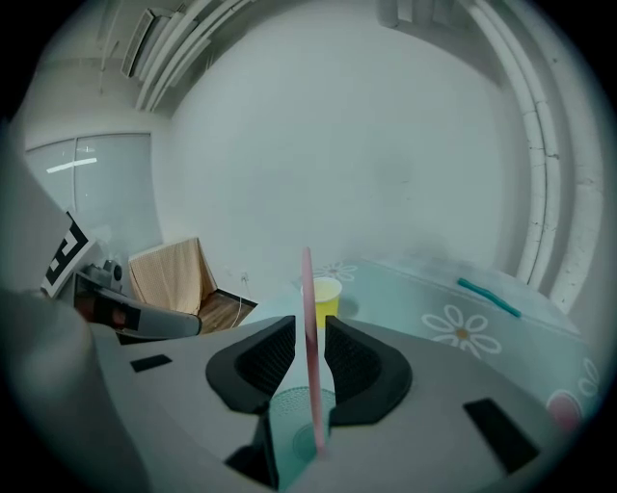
(1) what depth is the surface at <362, 271> at
Solution: roughly 17.3 in
(2) Range to the surface at <405, 268>?
Solution: roughly 16.1 in
(3) Give the depth of the surface at <221, 214> relative to the camera.
Solution: roughly 44.9 in
(4) Find the distance between the surface at <245, 283> and the camera.
Solution: roughly 51.2 in
(5) Can you see whether the surface at <279, 315> or the surface at <417, 203> is farther from the camera?
Solution: the surface at <417, 203>
(6) What's the distance from my viewpoint to the surface at <229, 304>?
Solution: roughly 57.0 in
